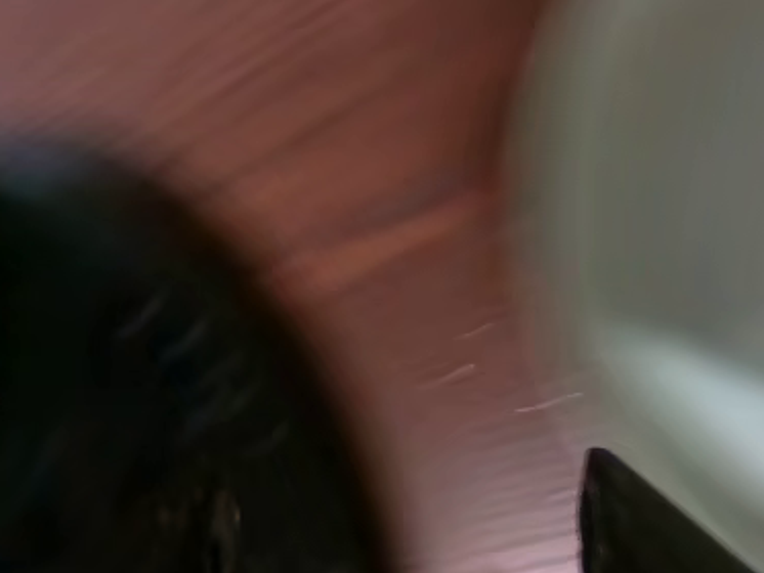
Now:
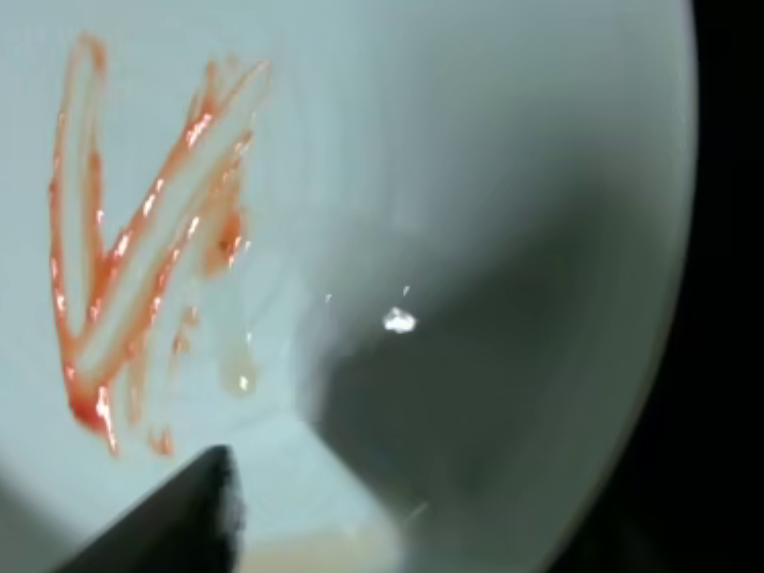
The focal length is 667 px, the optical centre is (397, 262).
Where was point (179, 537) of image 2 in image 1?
on the gripper
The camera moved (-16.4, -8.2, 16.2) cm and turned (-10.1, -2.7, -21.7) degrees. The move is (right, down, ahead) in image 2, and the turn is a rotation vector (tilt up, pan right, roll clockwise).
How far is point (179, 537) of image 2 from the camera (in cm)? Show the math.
In image 1: it moves with the camera, so can't triangulate
Depth ≈ 6.9 cm
